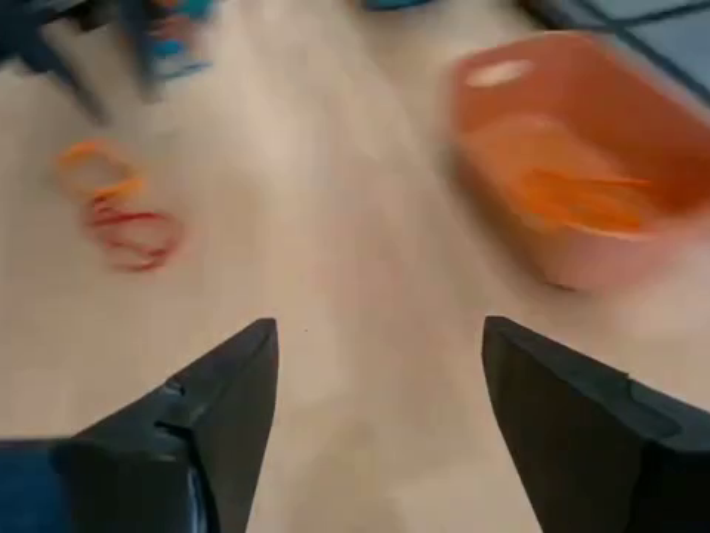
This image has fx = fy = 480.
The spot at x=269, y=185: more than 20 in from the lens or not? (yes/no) no
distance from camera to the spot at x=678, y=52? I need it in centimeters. 177.2 cm
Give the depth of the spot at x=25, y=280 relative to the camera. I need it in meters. 0.296 m
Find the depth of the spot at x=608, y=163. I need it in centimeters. 31.2 cm
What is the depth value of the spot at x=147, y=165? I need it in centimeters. 34.1 cm
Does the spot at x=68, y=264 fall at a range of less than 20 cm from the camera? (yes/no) no
